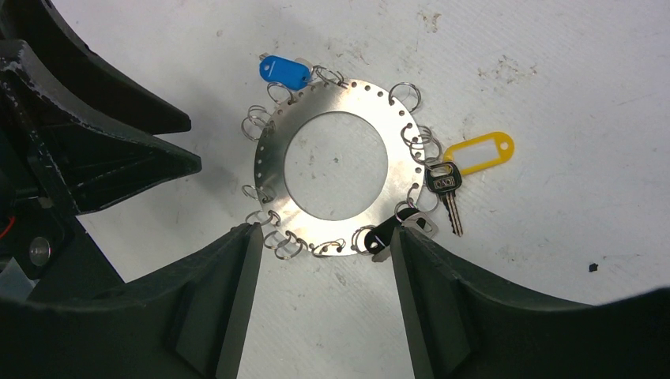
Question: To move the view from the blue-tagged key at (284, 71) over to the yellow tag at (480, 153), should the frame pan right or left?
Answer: Right

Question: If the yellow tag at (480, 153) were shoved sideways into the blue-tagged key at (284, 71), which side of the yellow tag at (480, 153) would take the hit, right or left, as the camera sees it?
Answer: Left

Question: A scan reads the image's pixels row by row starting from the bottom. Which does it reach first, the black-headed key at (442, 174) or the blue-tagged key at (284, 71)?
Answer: The black-headed key

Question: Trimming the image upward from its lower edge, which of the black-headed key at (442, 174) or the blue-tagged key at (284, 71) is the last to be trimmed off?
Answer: The blue-tagged key

